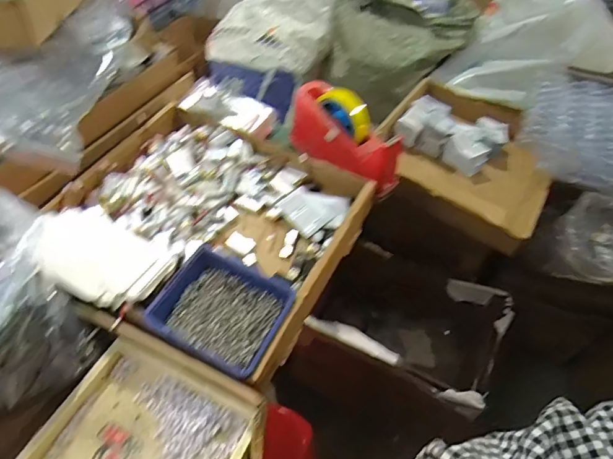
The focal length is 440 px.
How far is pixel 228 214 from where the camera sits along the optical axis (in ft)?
2.21

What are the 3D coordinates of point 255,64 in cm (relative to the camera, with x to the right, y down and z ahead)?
(-16.6, -53.9, 144.2)

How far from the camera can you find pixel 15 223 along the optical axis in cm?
43.6

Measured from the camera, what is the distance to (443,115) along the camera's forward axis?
991 millimetres

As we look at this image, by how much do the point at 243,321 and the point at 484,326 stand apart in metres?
0.77

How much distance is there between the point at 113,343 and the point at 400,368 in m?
0.63

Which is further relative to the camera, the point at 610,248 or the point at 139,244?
the point at 610,248

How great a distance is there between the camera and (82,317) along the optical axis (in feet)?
1.63

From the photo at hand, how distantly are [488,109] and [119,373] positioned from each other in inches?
40.57

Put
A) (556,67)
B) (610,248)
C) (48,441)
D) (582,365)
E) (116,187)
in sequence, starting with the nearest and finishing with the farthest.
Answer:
(48,441) < (116,187) < (610,248) < (556,67) < (582,365)

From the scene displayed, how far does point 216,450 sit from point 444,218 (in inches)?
24.25

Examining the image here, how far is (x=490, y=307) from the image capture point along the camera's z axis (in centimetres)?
108.3

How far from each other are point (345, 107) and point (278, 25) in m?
0.85

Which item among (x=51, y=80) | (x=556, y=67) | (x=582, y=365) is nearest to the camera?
(x=51, y=80)

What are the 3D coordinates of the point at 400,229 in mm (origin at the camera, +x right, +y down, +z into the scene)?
(225, -1, 1062)

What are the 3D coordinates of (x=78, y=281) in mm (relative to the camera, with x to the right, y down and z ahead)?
(-262, 59, 509)

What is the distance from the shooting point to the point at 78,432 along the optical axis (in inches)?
18.74

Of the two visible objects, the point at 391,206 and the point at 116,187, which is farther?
the point at 391,206

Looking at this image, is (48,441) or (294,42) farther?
(294,42)

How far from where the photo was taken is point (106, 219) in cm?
59.3

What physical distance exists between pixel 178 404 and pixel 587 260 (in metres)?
0.83

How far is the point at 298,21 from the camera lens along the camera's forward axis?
137.8cm

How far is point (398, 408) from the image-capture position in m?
1.20
